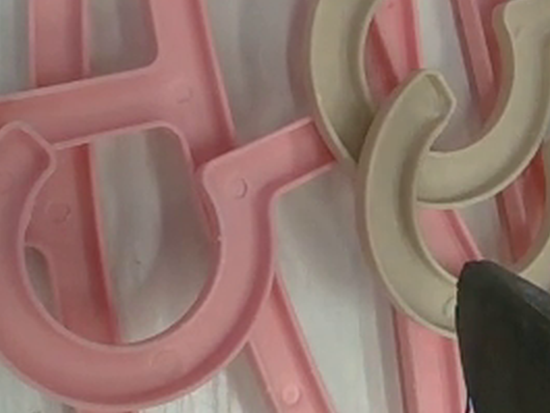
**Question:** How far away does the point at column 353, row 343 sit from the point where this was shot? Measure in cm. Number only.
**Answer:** 26.4

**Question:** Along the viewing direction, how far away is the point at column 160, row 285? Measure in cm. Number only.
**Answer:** 24.2

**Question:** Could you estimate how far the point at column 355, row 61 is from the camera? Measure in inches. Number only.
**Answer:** 9.4

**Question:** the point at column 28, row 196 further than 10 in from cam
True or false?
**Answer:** False

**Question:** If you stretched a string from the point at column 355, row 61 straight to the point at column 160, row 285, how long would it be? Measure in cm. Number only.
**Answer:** 7.9

